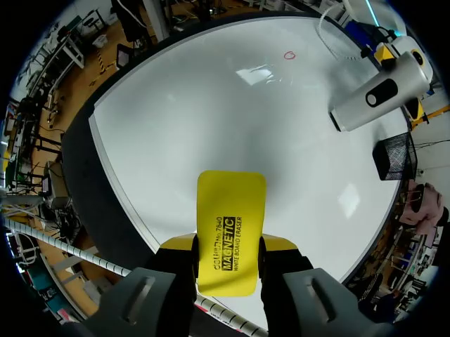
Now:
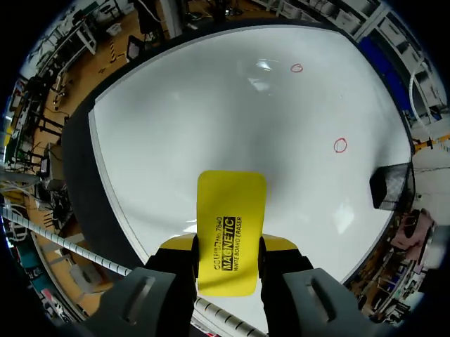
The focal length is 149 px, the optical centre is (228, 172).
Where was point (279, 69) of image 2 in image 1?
[270, 60]
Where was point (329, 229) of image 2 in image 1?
[336, 213]
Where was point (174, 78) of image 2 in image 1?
[168, 79]
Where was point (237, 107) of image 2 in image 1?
[232, 100]
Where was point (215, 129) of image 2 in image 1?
[213, 123]
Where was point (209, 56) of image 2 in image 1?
[200, 55]
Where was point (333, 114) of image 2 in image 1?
[327, 99]
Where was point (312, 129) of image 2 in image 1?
[308, 115]
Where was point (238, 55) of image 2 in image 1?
[228, 52]
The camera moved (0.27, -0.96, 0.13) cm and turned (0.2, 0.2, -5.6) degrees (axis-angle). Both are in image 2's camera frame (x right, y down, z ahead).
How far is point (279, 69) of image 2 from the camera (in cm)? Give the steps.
Same point in image 1: (270, 60)
Lens distortion: too large to triangulate
Depth ≈ 20.1 cm
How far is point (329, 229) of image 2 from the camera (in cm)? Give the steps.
Same point in image 1: (336, 213)
Lens distortion: too large to triangulate
Depth ≈ 18.2 cm
